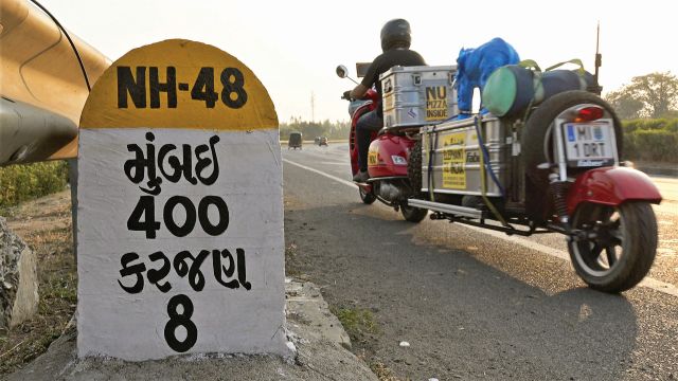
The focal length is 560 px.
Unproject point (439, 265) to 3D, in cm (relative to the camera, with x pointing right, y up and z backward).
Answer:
(82, -61, -455)

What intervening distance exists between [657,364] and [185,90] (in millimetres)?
2392

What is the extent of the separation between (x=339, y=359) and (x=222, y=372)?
532 mm

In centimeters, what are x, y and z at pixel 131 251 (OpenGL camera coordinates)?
(-79, -23, -212)

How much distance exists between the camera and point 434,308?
11.2 feet

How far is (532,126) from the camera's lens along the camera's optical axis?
3.89m

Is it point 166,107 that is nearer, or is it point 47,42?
point 166,107

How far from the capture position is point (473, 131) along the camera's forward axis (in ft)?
15.3

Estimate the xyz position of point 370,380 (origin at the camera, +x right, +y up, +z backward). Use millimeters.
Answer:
(127, -775, -2266)

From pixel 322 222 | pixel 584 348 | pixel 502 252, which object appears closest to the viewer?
pixel 584 348

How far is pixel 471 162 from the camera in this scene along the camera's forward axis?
15.5 ft

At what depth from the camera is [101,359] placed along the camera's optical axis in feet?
6.85

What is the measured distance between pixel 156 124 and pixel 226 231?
49 centimetres

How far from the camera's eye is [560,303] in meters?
3.45

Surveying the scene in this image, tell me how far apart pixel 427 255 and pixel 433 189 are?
2.79 feet

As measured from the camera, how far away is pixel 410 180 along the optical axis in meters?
6.01

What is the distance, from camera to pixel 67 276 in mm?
3594

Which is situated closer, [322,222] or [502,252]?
[502,252]

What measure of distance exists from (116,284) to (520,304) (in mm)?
2417

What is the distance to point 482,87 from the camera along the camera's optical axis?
4906 millimetres

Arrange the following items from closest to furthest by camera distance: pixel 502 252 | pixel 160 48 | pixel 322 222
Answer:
pixel 160 48 < pixel 502 252 < pixel 322 222

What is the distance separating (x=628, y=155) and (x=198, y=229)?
25.7 m

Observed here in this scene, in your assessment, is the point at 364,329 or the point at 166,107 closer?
the point at 166,107
